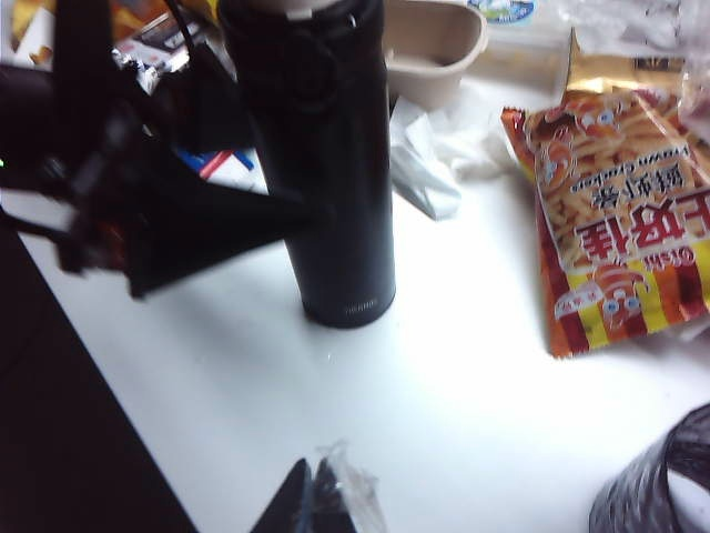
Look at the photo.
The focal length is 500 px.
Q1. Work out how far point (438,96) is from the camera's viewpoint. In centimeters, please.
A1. 41.9 cm

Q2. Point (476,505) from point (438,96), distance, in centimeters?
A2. 30.7 cm

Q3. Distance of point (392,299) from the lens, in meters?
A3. 0.331 m

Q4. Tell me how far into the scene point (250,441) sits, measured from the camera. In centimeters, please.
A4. 29.1 cm

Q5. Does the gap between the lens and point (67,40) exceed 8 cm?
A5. yes

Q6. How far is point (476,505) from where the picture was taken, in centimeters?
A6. 26.2 cm

